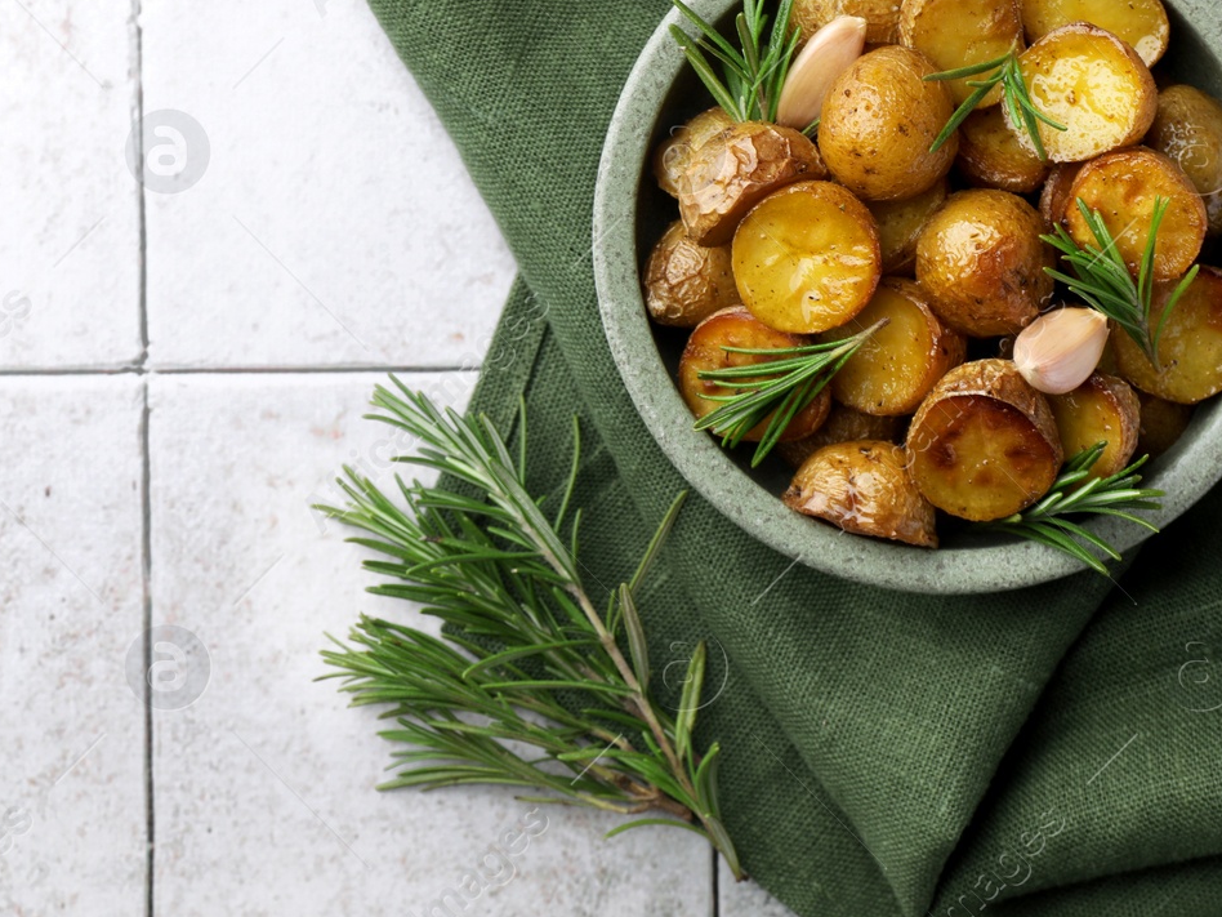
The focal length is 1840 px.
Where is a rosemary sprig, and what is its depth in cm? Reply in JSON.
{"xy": [514, 640], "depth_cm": 52.2}
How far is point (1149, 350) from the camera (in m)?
0.423
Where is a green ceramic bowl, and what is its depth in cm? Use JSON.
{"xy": [1192, 59], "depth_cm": 43.8}
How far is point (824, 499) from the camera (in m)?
0.428
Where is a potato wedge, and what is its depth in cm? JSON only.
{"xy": [1195, 341], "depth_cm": 42.6}
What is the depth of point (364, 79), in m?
0.540
